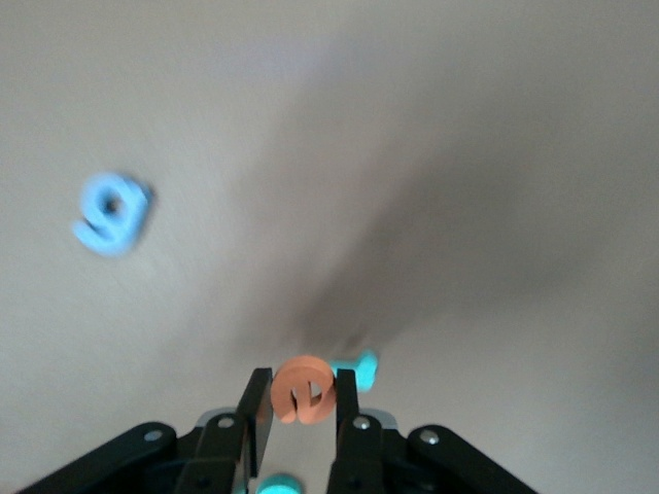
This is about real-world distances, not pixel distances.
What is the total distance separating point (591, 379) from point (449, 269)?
0.104 meters

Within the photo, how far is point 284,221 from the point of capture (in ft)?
0.618

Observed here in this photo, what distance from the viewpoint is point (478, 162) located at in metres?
0.191

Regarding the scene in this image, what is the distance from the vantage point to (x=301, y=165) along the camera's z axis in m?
0.185

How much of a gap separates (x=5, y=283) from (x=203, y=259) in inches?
3.60

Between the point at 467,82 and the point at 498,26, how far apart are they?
0.093 ft

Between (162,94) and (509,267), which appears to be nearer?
(162,94)

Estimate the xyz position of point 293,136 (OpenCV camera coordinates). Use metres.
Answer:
(-0.017, -0.051, 0.182)

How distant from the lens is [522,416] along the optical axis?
0.707 ft

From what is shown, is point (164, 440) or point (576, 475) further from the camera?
point (576, 475)

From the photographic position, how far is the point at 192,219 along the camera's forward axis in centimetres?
18.5

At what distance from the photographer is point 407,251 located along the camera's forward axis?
19.5 centimetres

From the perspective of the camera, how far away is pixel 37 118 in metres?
0.173

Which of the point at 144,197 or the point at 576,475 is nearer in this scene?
the point at 144,197

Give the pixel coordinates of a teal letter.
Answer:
(360, 366)

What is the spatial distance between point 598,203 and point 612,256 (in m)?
0.030

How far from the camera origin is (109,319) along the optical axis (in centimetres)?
18.9

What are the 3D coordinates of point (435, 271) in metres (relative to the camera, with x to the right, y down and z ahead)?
(0.051, 0.011, 0.198)
